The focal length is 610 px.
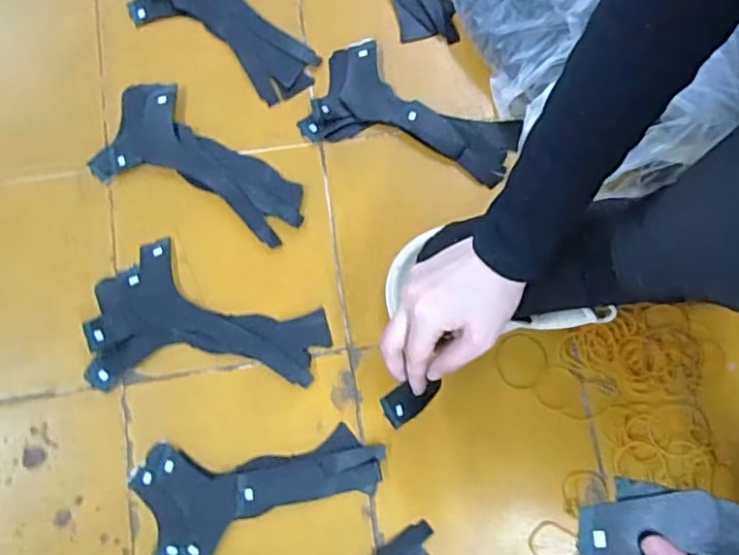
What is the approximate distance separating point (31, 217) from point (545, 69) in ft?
1.588

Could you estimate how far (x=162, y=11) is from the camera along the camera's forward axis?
59.9 cm

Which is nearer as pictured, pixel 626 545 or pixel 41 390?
pixel 626 545

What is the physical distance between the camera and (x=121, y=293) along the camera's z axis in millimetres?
538

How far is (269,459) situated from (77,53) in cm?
43.0

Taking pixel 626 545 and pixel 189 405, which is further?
pixel 189 405

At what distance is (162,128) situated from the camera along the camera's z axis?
571 millimetres

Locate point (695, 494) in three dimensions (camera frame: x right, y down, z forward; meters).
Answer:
(0.172, 0.114, 0.320)

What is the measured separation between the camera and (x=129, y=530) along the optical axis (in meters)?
0.502

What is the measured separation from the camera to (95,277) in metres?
0.550

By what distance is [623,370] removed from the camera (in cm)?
54.1

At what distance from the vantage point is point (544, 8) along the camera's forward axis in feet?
1.750

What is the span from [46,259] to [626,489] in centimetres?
50.4

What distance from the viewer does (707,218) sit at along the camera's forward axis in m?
0.334

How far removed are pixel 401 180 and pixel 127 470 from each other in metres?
0.352

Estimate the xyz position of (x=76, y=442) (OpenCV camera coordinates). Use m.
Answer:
(-0.250, 0.141, 0.517)

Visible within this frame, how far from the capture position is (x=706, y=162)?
327mm

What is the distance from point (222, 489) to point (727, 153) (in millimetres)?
434

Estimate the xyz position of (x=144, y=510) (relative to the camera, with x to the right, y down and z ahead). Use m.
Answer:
(-0.186, 0.193, 0.504)

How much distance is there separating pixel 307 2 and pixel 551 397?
1.466ft

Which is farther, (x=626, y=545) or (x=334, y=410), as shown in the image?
(x=334, y=410)
